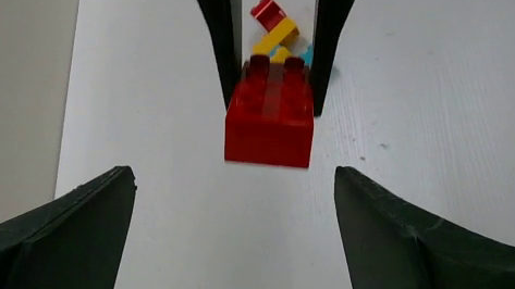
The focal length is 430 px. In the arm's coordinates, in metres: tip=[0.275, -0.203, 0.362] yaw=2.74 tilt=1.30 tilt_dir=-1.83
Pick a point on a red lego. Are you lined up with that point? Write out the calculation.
Red lego: at (269, 123)
Going straight down, the gripper lands at: (395, 254)
Gap right in the image ≈ 0.014 m (measured parallel to the ground, though from here the point appears left of the landing spot)
Gap up in the image ≈ 0.019 m
Image right, in the arm's axes = (cos(yaw), sin(yaw)) = (cos(2.74), sin(2.74)) = (-0.920, 0.391)
Image up, in the arm's axes = (-sin(yaw), cos(yaw)) = (-0.391, -0.920)
Move = gap right × image right + gap up × image up = 0.014 × (-0.920, 0.391) + 0.019 × (-0.391, -0.920) = (-0.020, -0.012) m
Goal = tip + move = (0.275, -0.203) + (-0.020, -0.012) = (0.255, -0.215) m
Distance to move = √((-0.020)² + (-0.012)²) = 0.023 m
Lined up (within 0.02 m)? 0.023 ≥ 0.02, so no
